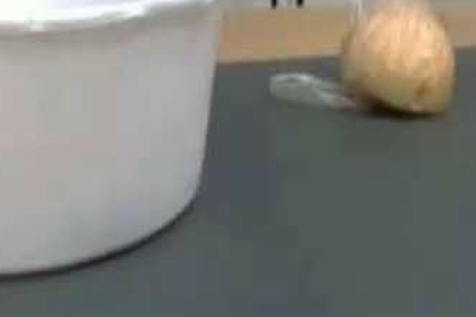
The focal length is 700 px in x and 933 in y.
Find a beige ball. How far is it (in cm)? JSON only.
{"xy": [396, 47], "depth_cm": 47.5}
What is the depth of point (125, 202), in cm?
31.3
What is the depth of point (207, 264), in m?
0.317
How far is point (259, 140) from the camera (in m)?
0.451
